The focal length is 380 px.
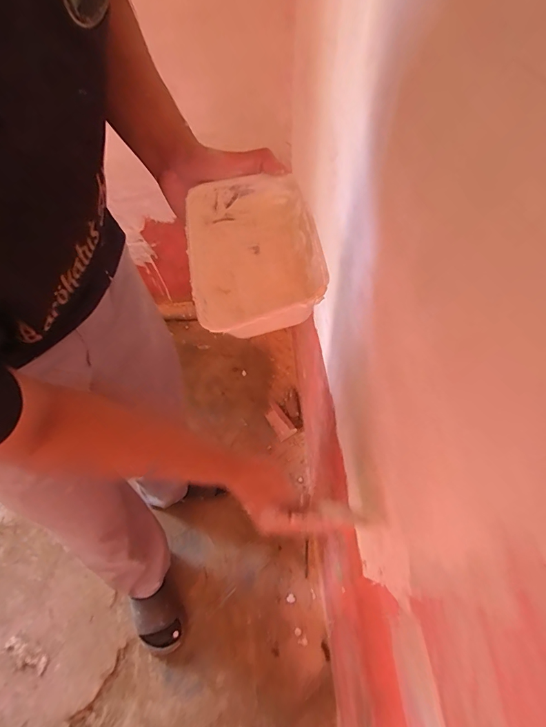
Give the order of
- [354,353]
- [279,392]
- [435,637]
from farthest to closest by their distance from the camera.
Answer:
1. [279,392]
2. [354,353]
3. [435,637]

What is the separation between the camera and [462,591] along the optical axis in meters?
0.282

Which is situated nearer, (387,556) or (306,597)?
(387,556)

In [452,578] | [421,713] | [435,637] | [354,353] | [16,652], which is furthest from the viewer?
[16,652]

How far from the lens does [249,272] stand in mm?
405

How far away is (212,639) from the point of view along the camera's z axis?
0.980m

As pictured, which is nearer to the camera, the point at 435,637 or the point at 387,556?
the point at 435,637

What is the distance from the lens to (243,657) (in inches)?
37.87

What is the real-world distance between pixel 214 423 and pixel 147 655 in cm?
65.1

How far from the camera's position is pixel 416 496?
35.6 centimetres

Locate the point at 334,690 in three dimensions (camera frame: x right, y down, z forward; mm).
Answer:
(145, 781, 913)

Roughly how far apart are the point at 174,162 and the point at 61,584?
115.8cm

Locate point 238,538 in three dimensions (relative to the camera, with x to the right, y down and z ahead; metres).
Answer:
(-0.099, 0.505, 1.107)

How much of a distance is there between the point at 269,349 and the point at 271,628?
89.2cm

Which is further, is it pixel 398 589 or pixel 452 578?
pixel 398 589

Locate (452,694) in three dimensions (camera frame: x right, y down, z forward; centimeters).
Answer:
(14.4, 26.6, 30.7)

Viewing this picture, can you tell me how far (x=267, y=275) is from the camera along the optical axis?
0.403 m

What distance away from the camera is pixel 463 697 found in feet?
0.949

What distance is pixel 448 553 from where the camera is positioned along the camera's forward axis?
0.987ft

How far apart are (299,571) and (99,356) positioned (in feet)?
2.728

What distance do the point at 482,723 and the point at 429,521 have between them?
13.2 centimetres

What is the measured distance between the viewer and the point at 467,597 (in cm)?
27.6

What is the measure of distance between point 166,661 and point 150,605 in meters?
0.133
